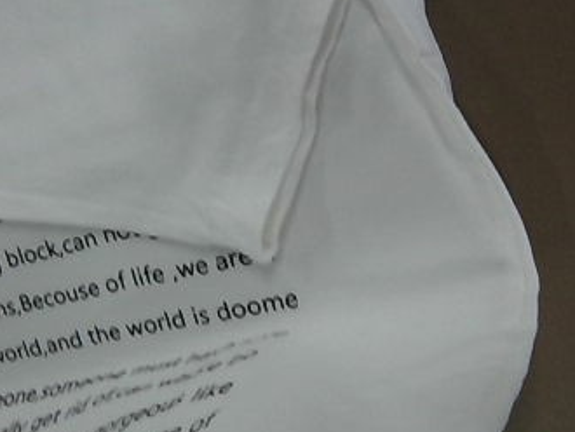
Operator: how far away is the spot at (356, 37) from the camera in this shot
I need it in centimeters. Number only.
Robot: 30.9
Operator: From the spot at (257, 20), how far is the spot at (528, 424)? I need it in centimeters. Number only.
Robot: 19.4
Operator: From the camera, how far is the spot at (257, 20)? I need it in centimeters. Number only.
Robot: 31.5
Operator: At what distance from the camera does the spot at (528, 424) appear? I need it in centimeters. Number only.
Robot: 32.1
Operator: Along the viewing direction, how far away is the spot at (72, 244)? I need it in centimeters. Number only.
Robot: 31.7
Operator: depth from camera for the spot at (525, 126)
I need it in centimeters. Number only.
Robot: 29.9
